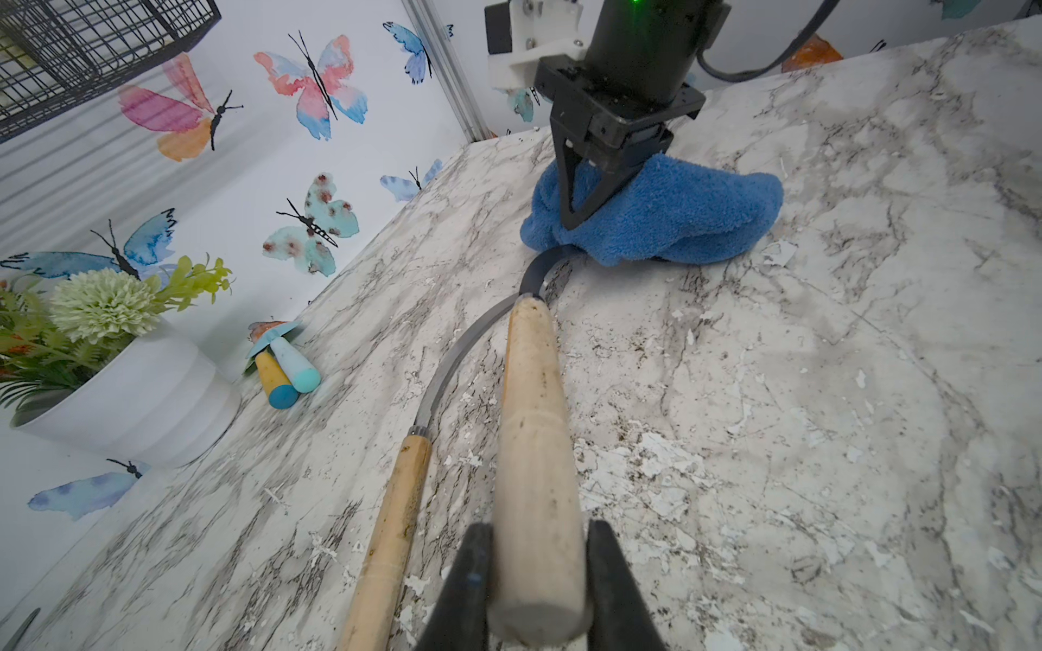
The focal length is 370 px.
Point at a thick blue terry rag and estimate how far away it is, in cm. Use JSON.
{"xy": [676, 219], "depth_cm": 21.5}
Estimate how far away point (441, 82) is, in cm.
68.1
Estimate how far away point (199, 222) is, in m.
0.455
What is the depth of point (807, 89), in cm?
36.8
